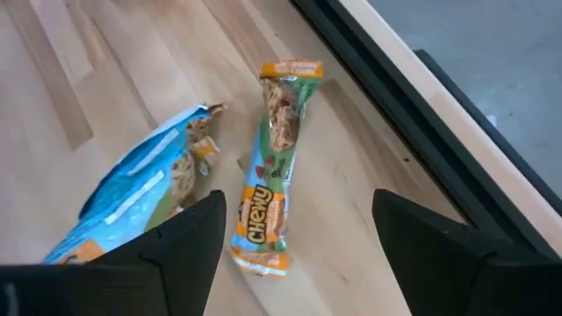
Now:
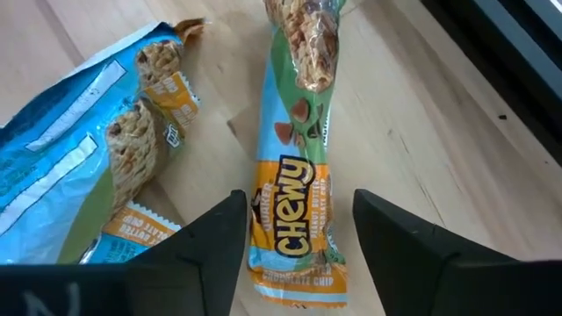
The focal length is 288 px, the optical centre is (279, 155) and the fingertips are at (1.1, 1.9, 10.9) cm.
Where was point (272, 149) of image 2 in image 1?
[252, 180]
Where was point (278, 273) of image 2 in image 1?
[248, 252]
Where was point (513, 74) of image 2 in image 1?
[407, 135]
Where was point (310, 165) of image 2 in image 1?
[270, 192]
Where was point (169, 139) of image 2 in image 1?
[201, 170]
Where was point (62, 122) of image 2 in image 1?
[146, 160]
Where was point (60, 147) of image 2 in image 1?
[147, 175]
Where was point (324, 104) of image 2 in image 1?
[286, 157]
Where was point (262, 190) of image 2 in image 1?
[244, 202]
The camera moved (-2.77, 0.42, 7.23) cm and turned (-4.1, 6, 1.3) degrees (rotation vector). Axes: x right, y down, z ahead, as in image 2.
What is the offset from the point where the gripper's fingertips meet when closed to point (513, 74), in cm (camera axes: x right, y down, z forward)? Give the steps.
In image 1: (407, 135)
Lens distortion: small
Corrected for the turn = (407, 135) rotated by (4.1, -6, -1.3) degrees = (372, 113)
Shift in x = 372 - 513 = -141 px
Pixels from centre = 372 - 279 = 93 px
Depth = (focal length · move right - pixels from centre · move ahead) / shift = (288 · (-2.77) - 93 · 7.23) / (-141) = (-797.76 - 672.39) / (-141) = -1470.15 / (-141) = 10.4 cm
Right of the camera ≈ 8.6 cm
Down from the camera ≈ -3.0 cm
From the fingertips = (right, down, depth) - fingertips = (8.6, -3.0, 10.4) - (1.1, 1.9, 10.9) = (7.5, -4.9, -0.5) cm
Is that point where the fingertips would close? no
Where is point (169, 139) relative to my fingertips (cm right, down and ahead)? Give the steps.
In image 1: (201, 170)
Lens distortion: small
Corrected for the turn = (201, 170) rotated by (4.1, -6, -1.3) degrees = (168, 152)
Shift in y = 152 - 139 = 13 px
Pixels from centre = 152 - 155 = -3 px
Depth = (focal length · move down - pixels from centre · move ahead) / shift = (288 · 0.42 - (-3) · 7.23) / 13 = (120.96 - (-21.69)) / 13 = 142.65 / 13 = 11.0 cm
Right of the camera = (x - centre x) · depth / focal length = (169 - 279) · 11.0 / 288 = -4.2 cm
Down from the camera = (y - centre y) · depth / focal length = (139 - 155) · 11.0 / 288 = -0.6 cm
From the fingertips = (right, down, depth) - fingertips = (-4.2, -0.6, 11.0) - (1.1, 1.9, 10.9) = (-5.3, -2.5, 0.1) cm
Is that point where the fingertips would close? no
